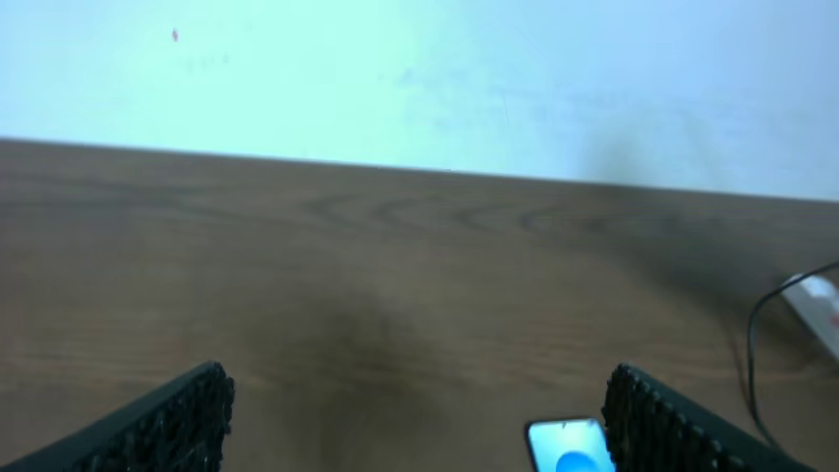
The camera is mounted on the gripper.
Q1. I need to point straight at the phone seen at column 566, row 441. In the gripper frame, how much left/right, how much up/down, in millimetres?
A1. 133 to the right, then 268 down

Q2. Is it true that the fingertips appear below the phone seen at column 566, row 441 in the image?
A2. no

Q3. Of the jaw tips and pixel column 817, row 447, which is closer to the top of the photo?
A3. the jaw tips

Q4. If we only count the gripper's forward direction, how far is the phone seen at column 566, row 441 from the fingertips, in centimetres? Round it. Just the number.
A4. 20

